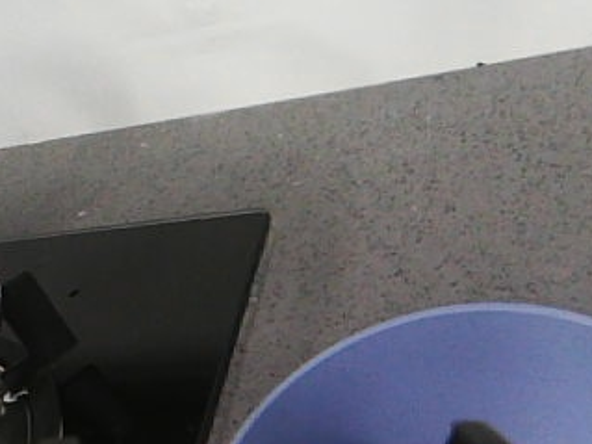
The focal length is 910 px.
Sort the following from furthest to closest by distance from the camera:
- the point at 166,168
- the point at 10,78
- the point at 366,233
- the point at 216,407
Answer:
the point at 10,78
the point at 166,168
the point at 366,233
the point at 216,407

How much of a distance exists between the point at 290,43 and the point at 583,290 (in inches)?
9.06

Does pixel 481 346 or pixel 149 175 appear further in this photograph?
pixel 149 175

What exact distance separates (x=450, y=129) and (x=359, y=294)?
11.5 centimetres

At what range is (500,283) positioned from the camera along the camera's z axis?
387mm

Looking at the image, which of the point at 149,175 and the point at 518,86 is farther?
the point at 149,175

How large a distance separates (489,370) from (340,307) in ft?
0.39

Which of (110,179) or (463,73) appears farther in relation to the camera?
(110,179)

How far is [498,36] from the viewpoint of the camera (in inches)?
19.39

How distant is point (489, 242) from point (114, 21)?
0.26 meters

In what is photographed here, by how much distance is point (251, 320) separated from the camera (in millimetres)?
419

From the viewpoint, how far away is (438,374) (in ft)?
0.98

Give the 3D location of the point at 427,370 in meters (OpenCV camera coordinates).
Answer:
(0.043, 0.049, 0.299)

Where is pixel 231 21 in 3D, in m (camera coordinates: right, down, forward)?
(-0.037, -0.113, 0.516)

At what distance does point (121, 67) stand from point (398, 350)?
0.33 m

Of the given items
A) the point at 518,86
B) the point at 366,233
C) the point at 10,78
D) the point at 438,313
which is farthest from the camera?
the point at 10,78

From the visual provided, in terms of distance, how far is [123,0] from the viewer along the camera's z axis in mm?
519

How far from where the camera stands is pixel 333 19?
50.3 centimetres

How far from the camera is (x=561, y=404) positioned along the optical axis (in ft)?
0.95

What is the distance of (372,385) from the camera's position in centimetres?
29.8

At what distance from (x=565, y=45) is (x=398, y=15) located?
0.09 metres

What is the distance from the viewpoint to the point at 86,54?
552 millimetres

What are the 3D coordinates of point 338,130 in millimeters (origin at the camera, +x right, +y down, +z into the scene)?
(24, -50, 506)
